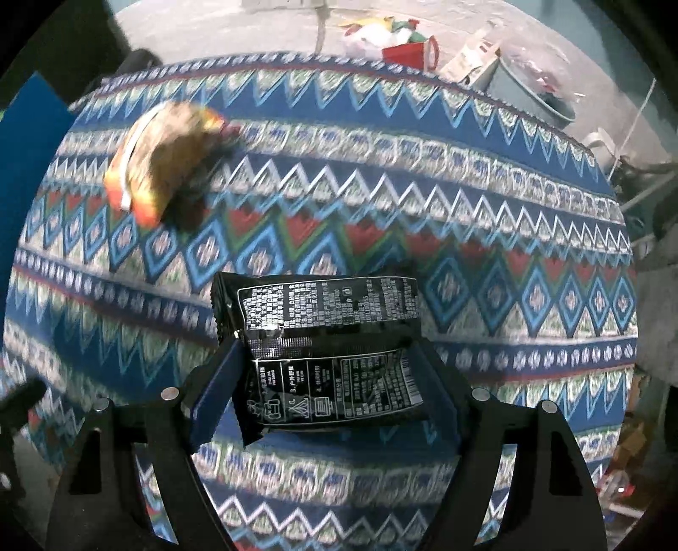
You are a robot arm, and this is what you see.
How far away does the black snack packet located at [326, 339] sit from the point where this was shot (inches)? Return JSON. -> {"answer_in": 4.1}
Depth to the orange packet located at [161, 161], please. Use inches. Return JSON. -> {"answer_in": 4.3}
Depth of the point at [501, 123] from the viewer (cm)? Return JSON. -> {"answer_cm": 14.4}
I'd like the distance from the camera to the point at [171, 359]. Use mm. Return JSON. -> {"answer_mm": 127}
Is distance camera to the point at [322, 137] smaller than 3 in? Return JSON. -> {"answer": false}
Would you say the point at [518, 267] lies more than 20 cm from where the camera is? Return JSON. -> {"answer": false}
